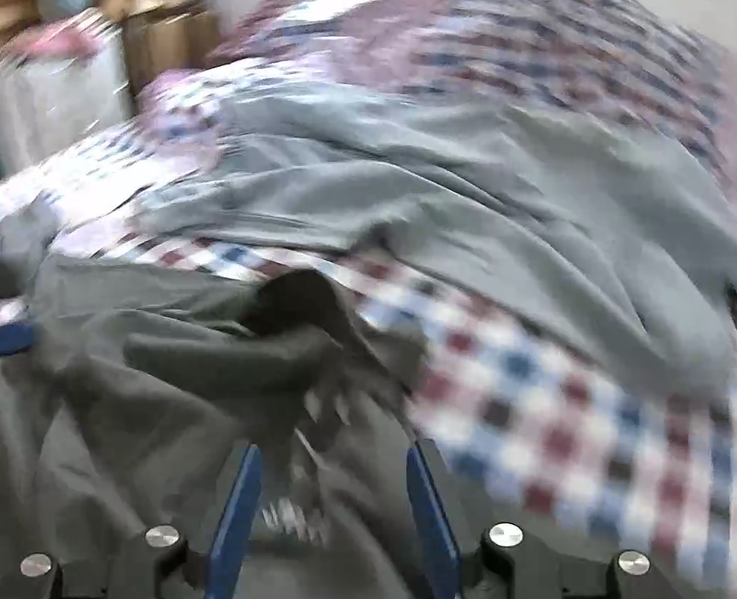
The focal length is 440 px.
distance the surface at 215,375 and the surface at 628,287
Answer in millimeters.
367
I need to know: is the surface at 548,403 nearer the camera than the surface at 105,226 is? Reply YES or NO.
YES.
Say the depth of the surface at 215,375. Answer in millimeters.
253
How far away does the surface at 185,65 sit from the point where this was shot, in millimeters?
1306
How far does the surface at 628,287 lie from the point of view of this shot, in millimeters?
372
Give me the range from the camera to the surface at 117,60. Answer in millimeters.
1131
